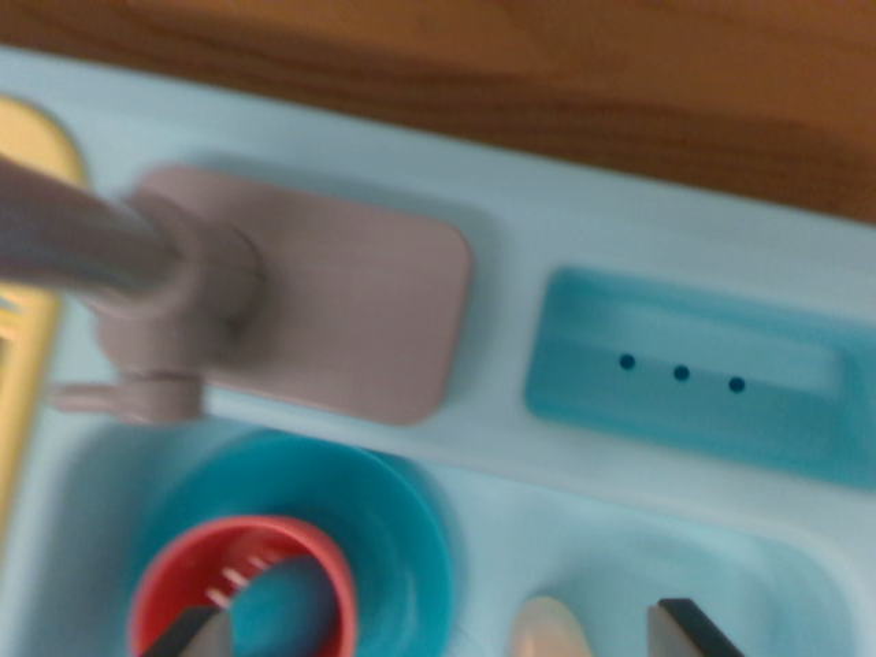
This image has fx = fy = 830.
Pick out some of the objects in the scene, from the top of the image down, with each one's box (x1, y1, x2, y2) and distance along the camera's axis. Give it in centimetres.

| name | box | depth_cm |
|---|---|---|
| light blue toy sink | [0, 49, 876, 657] | 24.7 |
| beige plastic toy | [0, 97, 85, 532] | 20.8 |
| gray toy faucet | [0, 160, 472, 424] | 15.5 |
| blue bowl | [134, 431, 453, 657] | 25.7 |
| red cup | [129, 516, 357, 657] | 23.9 |

